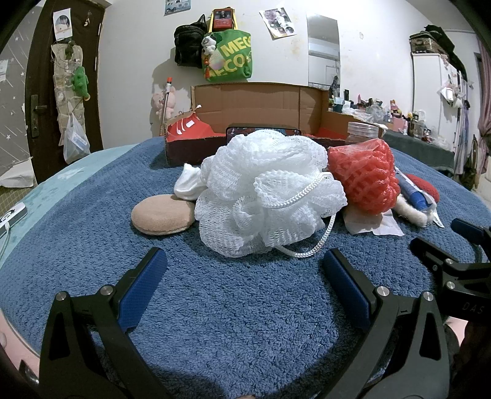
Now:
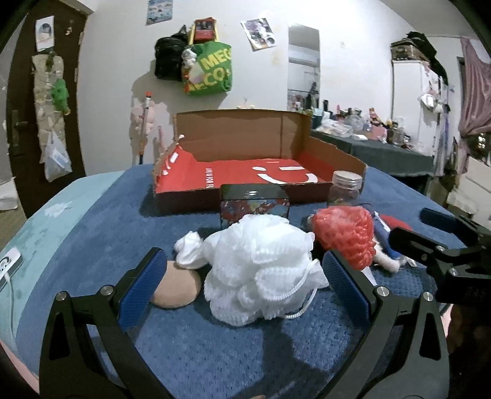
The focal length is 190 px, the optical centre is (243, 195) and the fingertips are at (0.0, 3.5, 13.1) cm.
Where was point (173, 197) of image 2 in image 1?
[183, 146]
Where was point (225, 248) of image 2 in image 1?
[223, 154]
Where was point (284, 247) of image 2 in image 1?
[289, 148]
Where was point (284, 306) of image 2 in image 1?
[290, 226]
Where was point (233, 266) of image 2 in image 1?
[230, 173]
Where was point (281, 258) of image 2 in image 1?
[286, 159]
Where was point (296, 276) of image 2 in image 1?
[304, 182]
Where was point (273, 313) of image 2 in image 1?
[276, 237]
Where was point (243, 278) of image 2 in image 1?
[241, 188]
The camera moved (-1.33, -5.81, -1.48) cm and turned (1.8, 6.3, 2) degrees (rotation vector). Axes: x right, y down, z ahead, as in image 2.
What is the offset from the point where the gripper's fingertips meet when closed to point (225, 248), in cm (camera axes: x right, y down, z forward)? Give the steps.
Match in image 1: (223, 154)
Lens distortion: small
Without the rotation = (223, 154) rotated by (-1.8, -6.3, -2) degrees = (200, 161)
Disparity in y = 161 - 248 = -87 px
Pixels from centre = 161 - 195 = -34 px
Depth = (focal length · move down - pixels from centre · move ahead) / disparity = (190 · (-5.81) - (-34) · (-1.48)) / (-87) = (-1103.9 - 50.32) / (-87) = -1154.22 / (-87) = 13.3 cm
Right of the camera = (x - centre x) · depth / focal length = (225 - 243) · 13.3 / 190 = -1.3 cm
Down from the camera = (y - centre y) · depth / focal length = (248 - 195) · 13.3 / 190 = 3.7 cm
Offset = (right, down, depth) - fingertips = (-1.3, 3.7, 13.3) - (0.0, 3.5, 13.1) = (-1.3, 0.2, 0.2) cm
Between the fingers? yes
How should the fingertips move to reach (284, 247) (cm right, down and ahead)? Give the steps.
Match in image 1: (289, 148)
Lens distortion: small
Without the rotation = (289, 148) rotated by (-1.8, -6.3, -2) degrees = (266, 154)
Disparity in y = 154 - 247 = -93 px
Pixels from centre = 154 - 195 = -41 px
Depth = (focal length · move down - pixels from centre · move ahead) / disparity = (190 · (-5.81) - (-41) · (-1.48)) / (-93) = (-1103.9 - 60.68) / (-93) = -1164.58 / (-93) = 12.5 cm
Right of the camera = (x - centre x) · depth / focal length = (284 - 243) · 12.5 / 190 = 2.7 cm
Down from the camera = (y - centre y) · depth / focal length = (247 - 195) · 12.5 / 190 = 3.4 cm
Offset = (right, down, depth) - fingertips = (2.7, 3.4, 12.5) - (0.0, 3.5, 13.1) = (2.7, -0.1, -0.6) cm
Between the fingers? maybe
